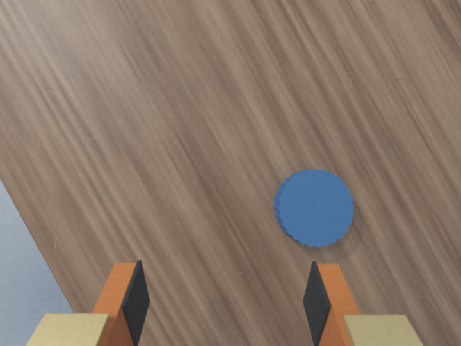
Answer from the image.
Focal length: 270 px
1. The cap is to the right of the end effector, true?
Yes.
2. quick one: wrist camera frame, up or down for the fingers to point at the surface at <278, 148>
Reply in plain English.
Head up to aim at the surface at <278, 148>.
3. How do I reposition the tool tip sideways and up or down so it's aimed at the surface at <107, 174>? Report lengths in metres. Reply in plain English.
Move 0.07 meters to the left and 0.00 meters up to align with the surface at <107, 174>.
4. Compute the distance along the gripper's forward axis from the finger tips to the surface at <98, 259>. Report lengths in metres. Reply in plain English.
That'd be 0.04 meters.
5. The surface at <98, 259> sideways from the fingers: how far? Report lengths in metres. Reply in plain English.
That's 0.08 meters to the left.
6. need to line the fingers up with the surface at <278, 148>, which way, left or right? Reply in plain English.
Right.
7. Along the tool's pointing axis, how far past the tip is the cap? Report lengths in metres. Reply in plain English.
About 0.06 meters.
